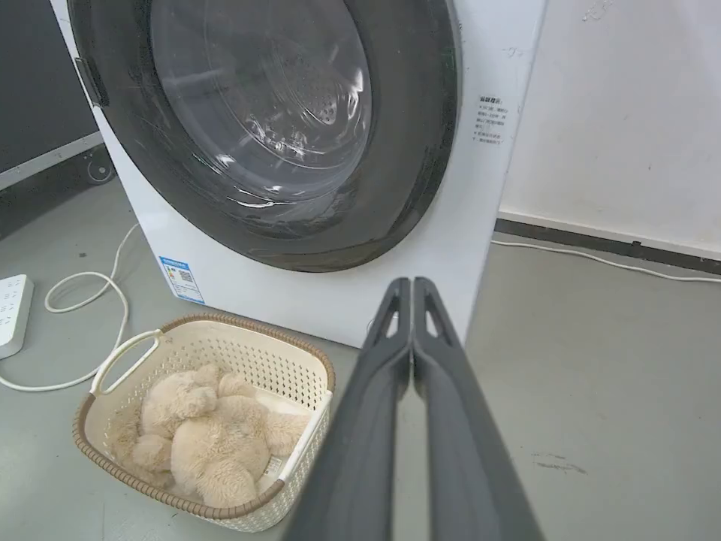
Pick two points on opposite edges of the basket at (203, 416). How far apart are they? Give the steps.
True size ≈ 25.4 cm
Edges: (166, 503), (246, 320)
Size in pixels = √((246 − 166)² + (503 − 320)²) = 200 px
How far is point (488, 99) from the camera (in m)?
0.367
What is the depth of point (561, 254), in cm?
99.7
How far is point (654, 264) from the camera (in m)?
0.957
